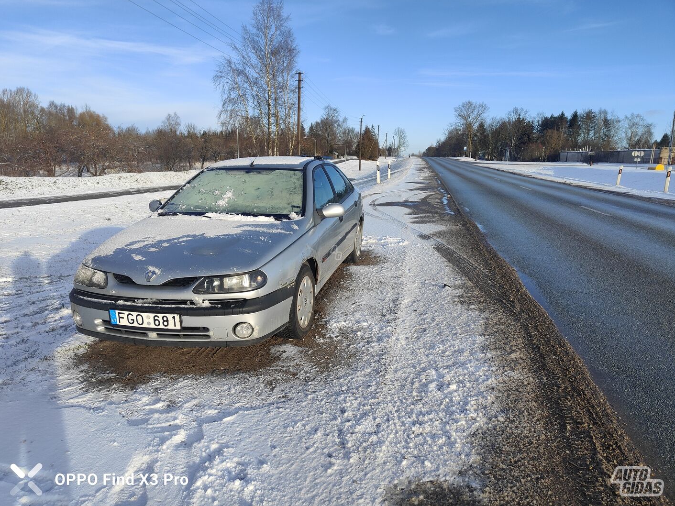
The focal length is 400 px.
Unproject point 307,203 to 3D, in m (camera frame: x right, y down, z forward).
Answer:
(-0.30, -0.50, 4.06)

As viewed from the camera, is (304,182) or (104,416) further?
(304,182)

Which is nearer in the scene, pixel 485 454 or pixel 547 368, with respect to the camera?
pixel 485 454

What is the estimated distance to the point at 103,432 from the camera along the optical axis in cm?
232

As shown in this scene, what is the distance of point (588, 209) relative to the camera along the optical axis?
1175 cm

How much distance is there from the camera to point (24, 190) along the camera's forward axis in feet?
58.1

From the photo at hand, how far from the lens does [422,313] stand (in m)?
4.00

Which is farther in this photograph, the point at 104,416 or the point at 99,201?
the point at 99,201

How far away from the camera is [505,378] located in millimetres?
2827

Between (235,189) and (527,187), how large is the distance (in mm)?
18158

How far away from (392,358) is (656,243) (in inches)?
270

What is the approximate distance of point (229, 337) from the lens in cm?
285

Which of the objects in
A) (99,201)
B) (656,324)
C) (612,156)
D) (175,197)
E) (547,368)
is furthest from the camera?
(612,156)

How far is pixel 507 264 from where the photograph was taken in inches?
231

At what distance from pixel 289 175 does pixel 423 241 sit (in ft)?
11.7

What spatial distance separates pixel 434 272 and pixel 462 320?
5.26 feet

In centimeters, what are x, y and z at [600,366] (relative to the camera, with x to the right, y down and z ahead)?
(201, 87, 304)

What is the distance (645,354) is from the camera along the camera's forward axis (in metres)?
3.21

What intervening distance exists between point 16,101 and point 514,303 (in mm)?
61522

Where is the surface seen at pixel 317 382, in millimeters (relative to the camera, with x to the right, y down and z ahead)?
(-143, 922, 2817)

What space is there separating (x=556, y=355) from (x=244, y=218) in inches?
117

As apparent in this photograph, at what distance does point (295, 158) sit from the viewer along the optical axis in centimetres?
512

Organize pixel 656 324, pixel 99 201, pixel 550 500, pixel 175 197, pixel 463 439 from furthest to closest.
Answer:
pixel 99 201 → pixel 175 197 → pixel 656 324 → pixel 463 439 → pixel 550 500
